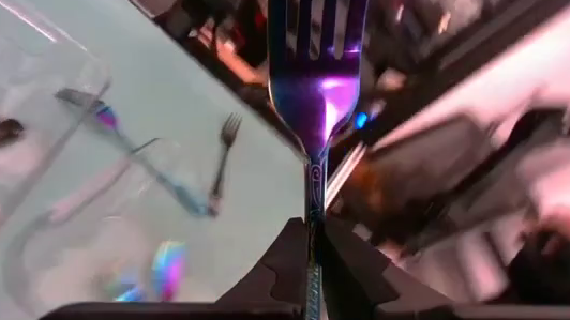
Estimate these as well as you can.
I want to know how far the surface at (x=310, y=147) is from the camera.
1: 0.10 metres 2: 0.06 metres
1

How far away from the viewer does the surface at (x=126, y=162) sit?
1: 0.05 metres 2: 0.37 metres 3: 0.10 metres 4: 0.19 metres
2

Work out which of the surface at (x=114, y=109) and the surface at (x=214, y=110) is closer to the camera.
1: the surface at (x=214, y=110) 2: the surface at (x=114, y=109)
2

